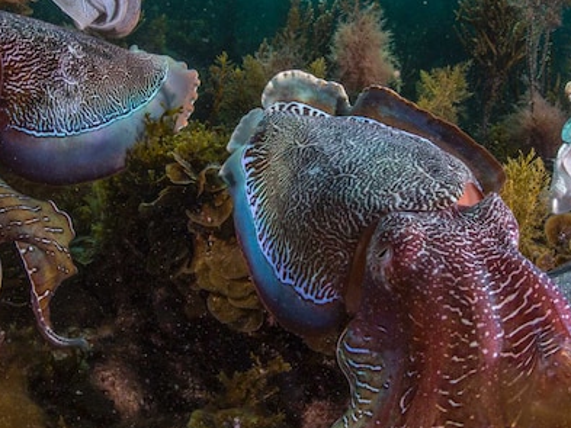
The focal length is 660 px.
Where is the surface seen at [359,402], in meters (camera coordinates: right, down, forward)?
(0.24, 0.60, 2.08)

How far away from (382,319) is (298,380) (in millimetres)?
903

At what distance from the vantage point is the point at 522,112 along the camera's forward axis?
6.58 m

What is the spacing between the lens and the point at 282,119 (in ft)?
9.11

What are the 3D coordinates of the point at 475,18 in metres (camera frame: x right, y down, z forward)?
(2.45, -2.52, 8.45)

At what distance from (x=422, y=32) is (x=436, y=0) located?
5353 mm

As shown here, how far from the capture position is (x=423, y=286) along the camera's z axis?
2.01 metres

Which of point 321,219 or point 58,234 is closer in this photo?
point 321,219

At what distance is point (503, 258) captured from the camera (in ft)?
6.78

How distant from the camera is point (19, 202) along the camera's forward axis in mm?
2750

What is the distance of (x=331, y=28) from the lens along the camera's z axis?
9573 millimetres

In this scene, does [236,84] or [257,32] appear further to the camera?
[257,32]

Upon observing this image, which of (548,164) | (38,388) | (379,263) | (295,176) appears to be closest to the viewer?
(379,263)

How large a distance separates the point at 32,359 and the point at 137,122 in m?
1.17

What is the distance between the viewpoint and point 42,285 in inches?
108

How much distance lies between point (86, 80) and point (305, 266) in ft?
4.50

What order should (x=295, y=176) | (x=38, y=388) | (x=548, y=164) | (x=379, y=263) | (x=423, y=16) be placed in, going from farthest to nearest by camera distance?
(x=423, y=16) > (x=548, y=164) > (x=38, y=388) > (x=295, y=176) > (x=379, y=263)

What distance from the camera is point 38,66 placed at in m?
2.89

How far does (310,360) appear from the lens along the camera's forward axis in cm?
289

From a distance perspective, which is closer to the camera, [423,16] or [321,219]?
[321,219]

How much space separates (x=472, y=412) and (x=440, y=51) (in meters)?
13.5

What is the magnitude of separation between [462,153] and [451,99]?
4.16m

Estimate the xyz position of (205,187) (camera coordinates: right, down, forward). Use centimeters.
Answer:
(-36, -12, 301)
